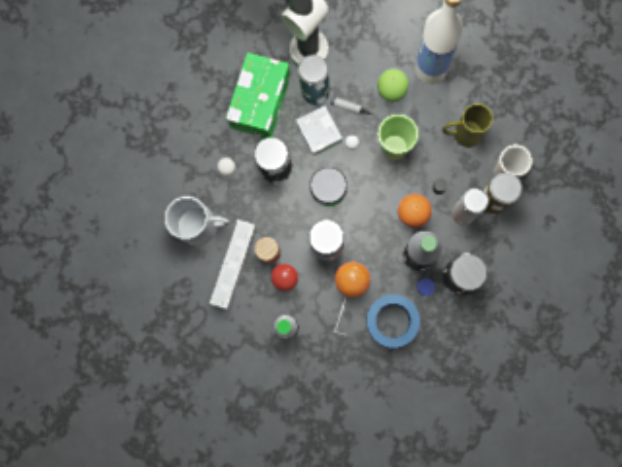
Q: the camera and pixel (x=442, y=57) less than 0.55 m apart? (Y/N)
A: N
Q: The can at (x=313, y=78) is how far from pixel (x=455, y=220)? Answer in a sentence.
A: Measured point to point, pixel (x=455, y=220) and the can at (x=313, y=78) are 0.44 m apart.
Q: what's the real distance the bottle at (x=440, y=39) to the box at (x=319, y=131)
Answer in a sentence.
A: The bottle at (x=440, y=39) and the box at (x=319, y=131) sit about 0.33 m from each other.
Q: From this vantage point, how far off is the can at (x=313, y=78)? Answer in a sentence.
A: Seen from the camera, the can at (x=313, y=78) lies at a depth of 1.30 m.
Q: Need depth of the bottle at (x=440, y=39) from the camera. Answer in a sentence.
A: The bottle at (x=440, y=39) is at a depth of 1.22 m.
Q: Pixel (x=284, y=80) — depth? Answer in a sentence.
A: Pixel (x=284, y=80) has a depth from the camera of 1.38 m.
